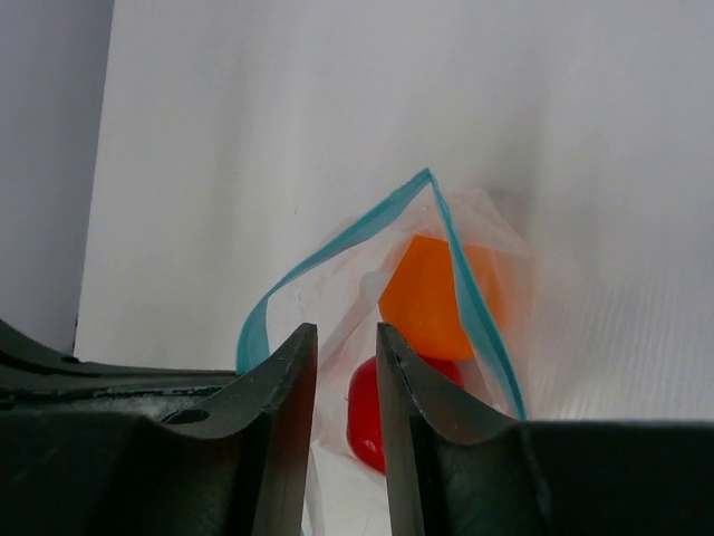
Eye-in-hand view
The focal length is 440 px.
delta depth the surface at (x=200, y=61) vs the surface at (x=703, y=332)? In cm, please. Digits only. 22.7
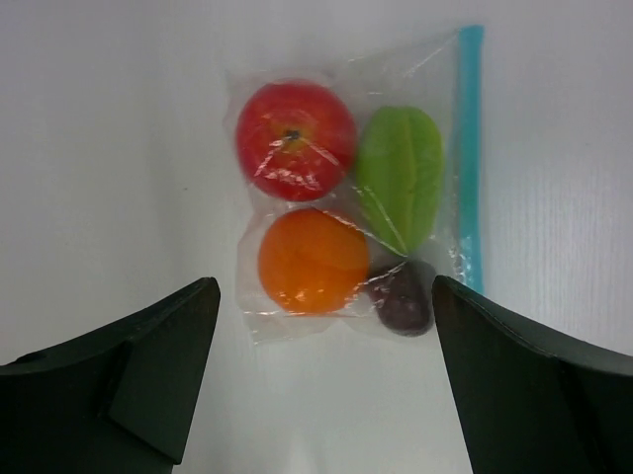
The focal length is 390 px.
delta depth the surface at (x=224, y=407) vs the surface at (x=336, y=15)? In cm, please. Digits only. 7.5
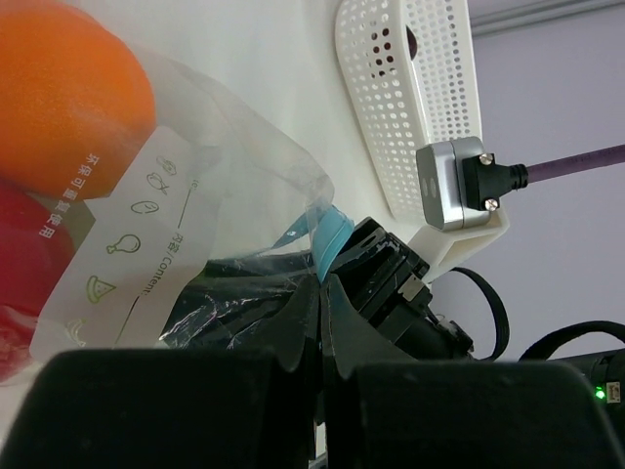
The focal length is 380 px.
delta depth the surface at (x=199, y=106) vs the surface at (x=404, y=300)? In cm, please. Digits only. 7.5
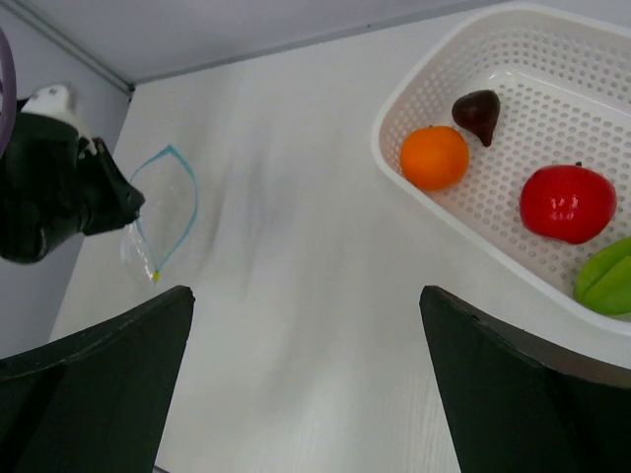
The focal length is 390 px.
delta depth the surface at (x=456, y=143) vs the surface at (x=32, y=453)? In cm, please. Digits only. 35.5
